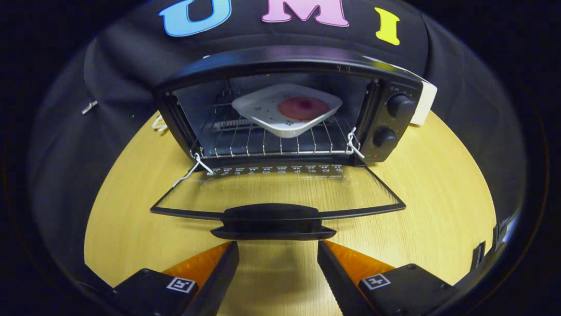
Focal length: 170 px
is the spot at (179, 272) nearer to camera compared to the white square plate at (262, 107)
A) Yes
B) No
A) Yes
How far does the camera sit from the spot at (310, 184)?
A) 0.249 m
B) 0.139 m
A) 0.249 m
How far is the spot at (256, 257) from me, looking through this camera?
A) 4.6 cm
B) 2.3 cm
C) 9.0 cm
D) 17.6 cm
D) 17.6 cm
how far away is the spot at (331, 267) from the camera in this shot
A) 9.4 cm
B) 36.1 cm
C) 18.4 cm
A) 9.4 cm
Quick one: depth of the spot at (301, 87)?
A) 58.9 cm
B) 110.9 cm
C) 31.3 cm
C) 31.3 cm
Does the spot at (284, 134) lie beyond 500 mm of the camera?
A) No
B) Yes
A) No
